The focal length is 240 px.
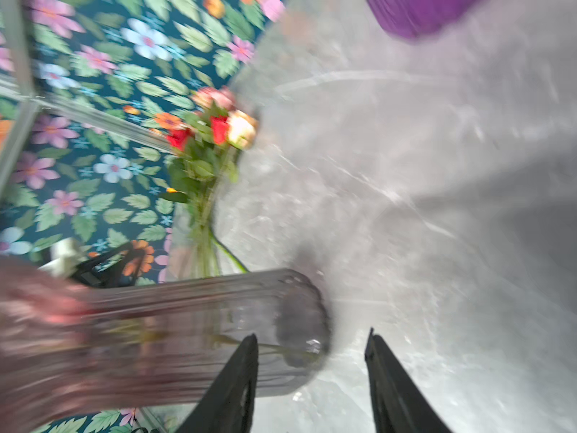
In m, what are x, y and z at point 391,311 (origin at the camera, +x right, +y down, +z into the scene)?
(0.078, 0.067, 0.180)

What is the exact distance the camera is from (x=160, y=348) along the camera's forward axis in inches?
6.23

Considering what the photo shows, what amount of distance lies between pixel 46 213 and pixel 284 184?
2.353 ft

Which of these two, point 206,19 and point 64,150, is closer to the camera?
point 206,19

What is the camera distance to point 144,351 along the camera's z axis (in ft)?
0.51

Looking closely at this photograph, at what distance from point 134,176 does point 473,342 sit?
93.4cm

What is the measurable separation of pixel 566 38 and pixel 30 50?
900 mm

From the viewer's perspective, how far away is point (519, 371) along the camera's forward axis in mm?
119

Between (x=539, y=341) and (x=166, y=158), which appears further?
(x=166, y=158)

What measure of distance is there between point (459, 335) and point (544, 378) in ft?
0.12

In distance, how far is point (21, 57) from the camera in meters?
0.57

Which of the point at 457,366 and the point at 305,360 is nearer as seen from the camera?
the point at 457,366

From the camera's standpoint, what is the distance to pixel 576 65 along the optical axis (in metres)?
0.12

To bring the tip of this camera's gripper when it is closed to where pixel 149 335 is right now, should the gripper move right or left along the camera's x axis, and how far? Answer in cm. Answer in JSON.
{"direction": "left", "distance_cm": 9.3}

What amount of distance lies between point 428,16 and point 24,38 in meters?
0.78

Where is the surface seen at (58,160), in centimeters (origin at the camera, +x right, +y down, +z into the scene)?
(-62.7, -14.5, 70.8)

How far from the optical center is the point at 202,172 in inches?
19.34

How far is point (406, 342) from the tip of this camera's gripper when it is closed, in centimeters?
11.0

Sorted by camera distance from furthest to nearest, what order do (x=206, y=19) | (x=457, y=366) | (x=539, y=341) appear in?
(x=206, y=19)
(x=457, y=366)
(x=539, y=341)

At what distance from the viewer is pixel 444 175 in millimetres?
166

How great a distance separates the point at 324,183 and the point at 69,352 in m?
0.22

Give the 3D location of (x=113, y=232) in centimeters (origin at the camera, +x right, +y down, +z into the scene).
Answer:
(-51.8, 4.2, 76.4)

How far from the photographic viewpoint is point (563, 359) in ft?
0.35

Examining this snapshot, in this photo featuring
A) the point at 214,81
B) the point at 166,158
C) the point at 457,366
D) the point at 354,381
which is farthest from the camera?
the point at 166,158

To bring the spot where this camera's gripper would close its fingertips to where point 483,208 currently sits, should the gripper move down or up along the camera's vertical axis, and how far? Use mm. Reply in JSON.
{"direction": "up", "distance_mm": 54}

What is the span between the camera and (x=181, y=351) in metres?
0.16

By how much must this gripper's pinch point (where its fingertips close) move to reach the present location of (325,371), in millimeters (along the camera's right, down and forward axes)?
(27, 81, 122)
